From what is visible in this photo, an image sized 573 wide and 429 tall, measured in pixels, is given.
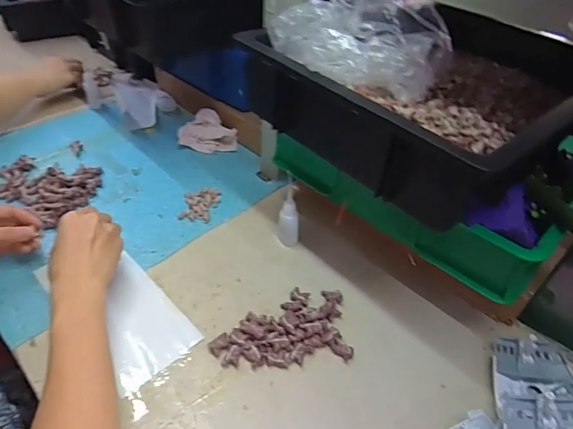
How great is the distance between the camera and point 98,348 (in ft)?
1.221

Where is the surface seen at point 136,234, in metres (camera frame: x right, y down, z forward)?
(-0.203, 0.027, 0.582)

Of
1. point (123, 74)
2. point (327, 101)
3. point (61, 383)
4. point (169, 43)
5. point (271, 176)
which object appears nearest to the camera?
point (61, 383)

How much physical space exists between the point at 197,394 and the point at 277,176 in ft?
1.193

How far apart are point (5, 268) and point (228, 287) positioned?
27.5 cm

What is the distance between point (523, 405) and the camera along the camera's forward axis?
1.253 ft

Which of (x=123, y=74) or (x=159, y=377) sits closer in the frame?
(x=159, y=377)

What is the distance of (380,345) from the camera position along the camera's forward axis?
0.470 meters

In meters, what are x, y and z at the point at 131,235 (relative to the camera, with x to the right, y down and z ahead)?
(-0.209, 0.029, 0.580)

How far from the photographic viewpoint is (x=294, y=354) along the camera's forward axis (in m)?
0.454

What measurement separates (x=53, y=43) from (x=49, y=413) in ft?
3.353

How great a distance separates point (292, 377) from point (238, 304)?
11.0cm

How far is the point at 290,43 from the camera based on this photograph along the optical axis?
0.436 m

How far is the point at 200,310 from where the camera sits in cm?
50.0

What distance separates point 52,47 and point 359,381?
1.055 metres

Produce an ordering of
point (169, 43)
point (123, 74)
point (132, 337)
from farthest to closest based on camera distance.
1. point (123, 74)
2. point (169, 43)
3. point (132, 337)

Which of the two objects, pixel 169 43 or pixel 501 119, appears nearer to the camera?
pixel 501 119

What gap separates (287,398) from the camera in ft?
1.406

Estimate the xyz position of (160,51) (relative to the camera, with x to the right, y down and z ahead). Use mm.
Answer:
(-178, -230, 605)

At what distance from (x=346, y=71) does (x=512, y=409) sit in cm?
34.9

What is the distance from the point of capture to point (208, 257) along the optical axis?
563mm

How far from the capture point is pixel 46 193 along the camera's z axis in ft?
1.996

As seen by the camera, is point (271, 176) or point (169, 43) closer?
point (169, 43)
